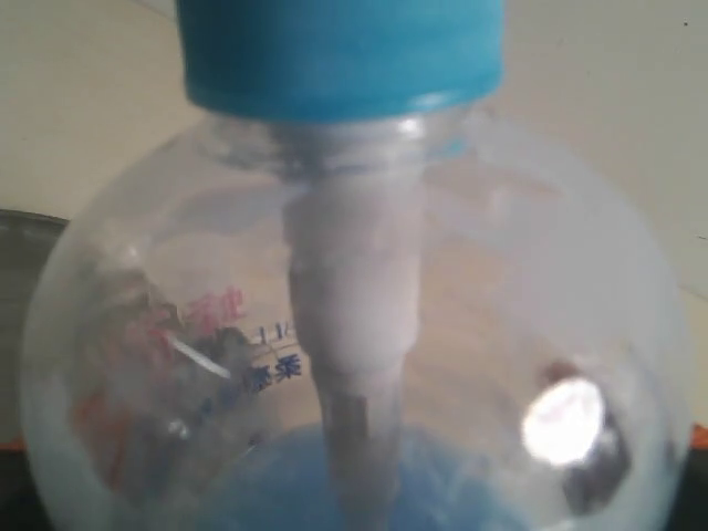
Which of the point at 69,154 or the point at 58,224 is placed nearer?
the point at 58,224

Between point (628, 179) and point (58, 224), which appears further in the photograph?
point (628, 179)

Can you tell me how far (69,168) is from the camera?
33.2 centimetres

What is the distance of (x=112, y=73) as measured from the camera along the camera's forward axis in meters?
0.421

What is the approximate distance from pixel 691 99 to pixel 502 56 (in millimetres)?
124

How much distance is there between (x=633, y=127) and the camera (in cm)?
37.8

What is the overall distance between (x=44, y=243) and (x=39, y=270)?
0.053 feet

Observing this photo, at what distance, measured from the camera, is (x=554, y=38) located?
0.373 meters

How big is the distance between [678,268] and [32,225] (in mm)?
423

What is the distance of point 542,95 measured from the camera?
15.41 inches

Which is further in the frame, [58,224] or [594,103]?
[594,103]

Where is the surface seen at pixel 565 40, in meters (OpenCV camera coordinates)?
(0.144, -0.137, 0.371)

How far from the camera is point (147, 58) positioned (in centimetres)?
45.3

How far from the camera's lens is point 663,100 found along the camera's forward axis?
14.29 inches

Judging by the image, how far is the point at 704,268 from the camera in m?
0.400

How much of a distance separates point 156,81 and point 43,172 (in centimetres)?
14.0

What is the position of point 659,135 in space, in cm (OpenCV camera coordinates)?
(20.8, -7.4, 37.3)
